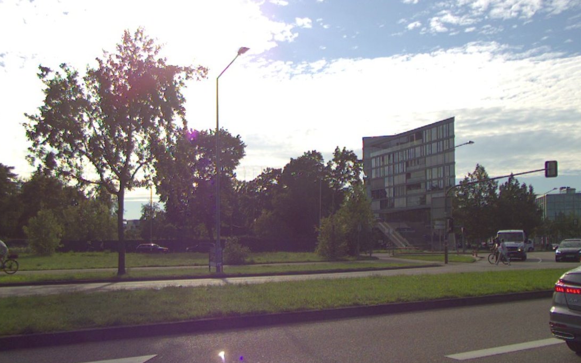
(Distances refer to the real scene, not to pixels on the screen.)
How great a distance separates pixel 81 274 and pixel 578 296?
18603 mm

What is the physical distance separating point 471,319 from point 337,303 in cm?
221

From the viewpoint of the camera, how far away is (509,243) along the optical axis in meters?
41.6

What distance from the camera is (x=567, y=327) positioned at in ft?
20.2

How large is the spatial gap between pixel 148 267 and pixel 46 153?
7.09 metres

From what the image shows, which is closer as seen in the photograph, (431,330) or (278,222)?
(431,330)

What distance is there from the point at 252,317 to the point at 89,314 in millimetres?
2633

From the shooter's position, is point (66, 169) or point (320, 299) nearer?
point (320, 299)

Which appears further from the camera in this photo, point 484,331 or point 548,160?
point 548,160

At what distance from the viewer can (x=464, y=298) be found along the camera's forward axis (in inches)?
461

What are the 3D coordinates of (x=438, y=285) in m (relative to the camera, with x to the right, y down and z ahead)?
(3.24, 2.25, 12.05)

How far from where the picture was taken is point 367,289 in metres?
11.2

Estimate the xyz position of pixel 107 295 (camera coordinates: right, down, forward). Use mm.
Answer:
(-3434, 2048, 9291)

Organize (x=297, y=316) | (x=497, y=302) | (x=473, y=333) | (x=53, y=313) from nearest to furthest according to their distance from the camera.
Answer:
(x=53, y=313) < (x=473, y=333) < (x=297, y=316) < (x=497, y=302)

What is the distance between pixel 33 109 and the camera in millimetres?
21426

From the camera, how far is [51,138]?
21956mm

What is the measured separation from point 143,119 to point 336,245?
21.2 metres

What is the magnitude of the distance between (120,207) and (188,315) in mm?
16058

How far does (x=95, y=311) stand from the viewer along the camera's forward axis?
7324 millimetres

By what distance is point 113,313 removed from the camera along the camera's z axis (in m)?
7.16

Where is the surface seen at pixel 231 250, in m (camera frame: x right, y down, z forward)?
(-3.89, 4.32, 33.82)

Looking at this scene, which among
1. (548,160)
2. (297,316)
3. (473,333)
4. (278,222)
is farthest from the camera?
(278,222)

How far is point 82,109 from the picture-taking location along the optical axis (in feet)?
70.5
